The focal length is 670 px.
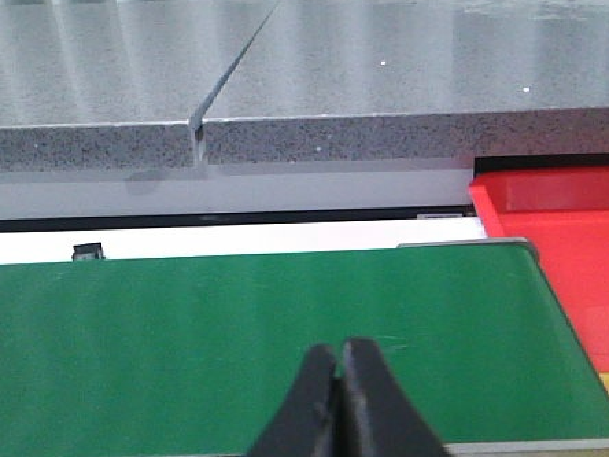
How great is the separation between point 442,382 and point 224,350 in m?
0.099

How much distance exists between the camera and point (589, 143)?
51.3cm

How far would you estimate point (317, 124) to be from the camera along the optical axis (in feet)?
1.710

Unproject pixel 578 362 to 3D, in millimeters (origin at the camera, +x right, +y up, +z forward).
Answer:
(117, -57, 286)

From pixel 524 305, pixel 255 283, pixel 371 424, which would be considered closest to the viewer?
pixel 371 424

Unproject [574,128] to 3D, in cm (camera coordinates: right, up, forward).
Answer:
(20.6, 7.6, 50.8)

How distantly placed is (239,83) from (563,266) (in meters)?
0.325

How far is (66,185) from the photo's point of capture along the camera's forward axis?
0.576 meters

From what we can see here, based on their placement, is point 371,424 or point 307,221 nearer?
point 371,424

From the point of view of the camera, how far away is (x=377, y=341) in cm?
30.9

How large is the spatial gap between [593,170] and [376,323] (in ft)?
0.996

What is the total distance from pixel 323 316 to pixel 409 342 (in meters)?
0.046

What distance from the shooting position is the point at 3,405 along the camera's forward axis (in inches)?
11.43

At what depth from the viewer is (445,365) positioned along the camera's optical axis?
29.1 cm

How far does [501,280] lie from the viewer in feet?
1.135

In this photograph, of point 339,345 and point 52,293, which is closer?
point 339,345

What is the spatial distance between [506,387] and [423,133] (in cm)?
28.1

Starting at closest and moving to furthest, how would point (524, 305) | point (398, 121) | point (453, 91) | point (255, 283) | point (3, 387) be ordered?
point (3, 387), point (524, 305), point (255, 283), point (398, 121), point (453, 91)

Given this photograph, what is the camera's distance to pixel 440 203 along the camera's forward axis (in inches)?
22.27

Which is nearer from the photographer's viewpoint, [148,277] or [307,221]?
[148,277]

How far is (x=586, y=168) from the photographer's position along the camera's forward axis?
1.759 ft

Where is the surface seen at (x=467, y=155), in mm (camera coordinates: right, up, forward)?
(130, 58, 533)

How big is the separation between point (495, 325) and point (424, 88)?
30.5 centimetres
